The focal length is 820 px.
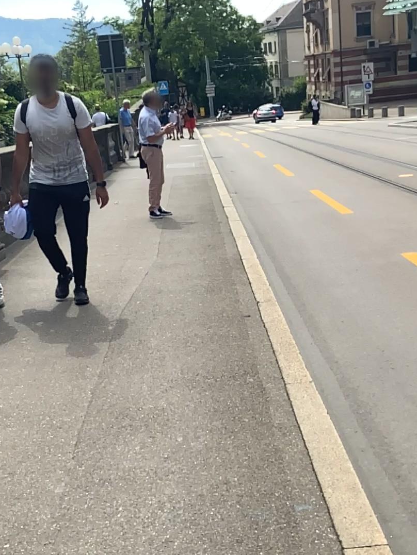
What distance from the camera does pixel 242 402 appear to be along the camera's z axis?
4226 millimetres

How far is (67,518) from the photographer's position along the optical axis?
309cm

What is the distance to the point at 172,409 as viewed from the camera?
13.7 ft

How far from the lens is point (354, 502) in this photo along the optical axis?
305 cm

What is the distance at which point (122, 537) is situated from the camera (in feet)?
9.57

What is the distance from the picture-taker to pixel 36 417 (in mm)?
4194

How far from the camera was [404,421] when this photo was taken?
4060 mm

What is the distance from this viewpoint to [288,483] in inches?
129
